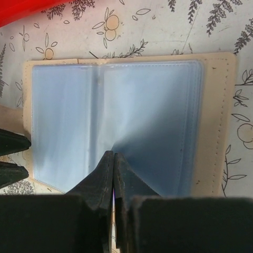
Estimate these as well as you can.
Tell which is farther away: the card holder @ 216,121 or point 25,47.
point 25,47
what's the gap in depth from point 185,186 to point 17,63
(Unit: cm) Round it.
roughly 7 centimeters
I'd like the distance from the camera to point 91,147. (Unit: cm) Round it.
roughly 16 centimeters
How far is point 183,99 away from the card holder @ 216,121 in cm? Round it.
roughly 2 centimeters
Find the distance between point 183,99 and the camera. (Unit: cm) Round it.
roughly 13 centimeters
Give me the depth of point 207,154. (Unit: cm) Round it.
roughly 13 centimeters
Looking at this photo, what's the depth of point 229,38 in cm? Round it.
roughly 12 centimeters
